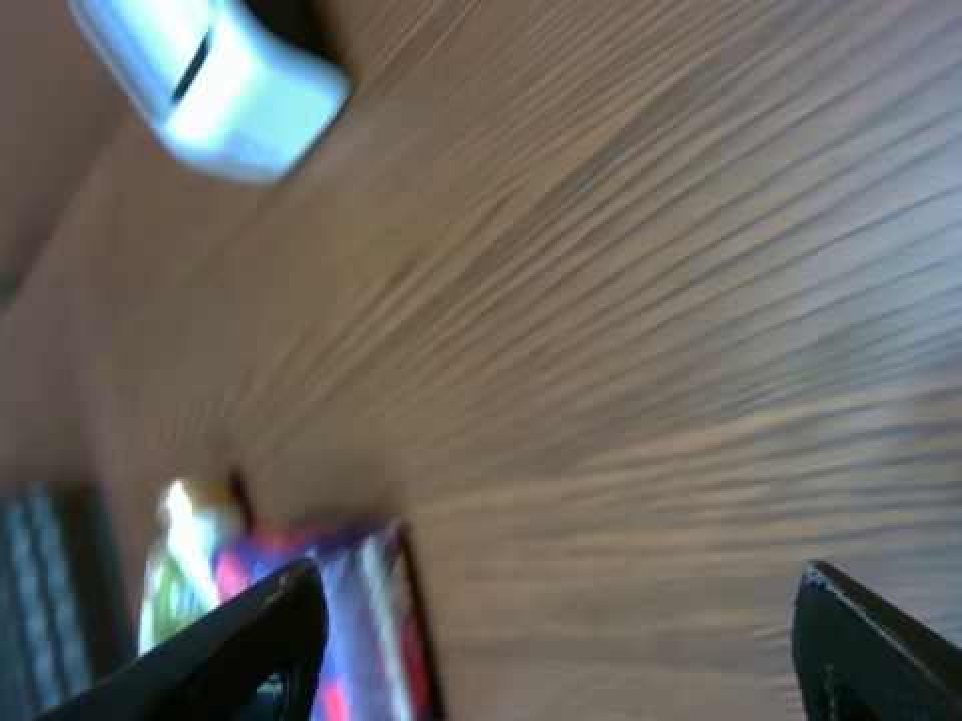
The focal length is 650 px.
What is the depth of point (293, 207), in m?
0.39
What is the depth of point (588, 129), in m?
0.26
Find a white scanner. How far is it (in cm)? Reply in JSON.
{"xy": [233, 81], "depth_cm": 31.3}
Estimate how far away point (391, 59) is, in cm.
32.4
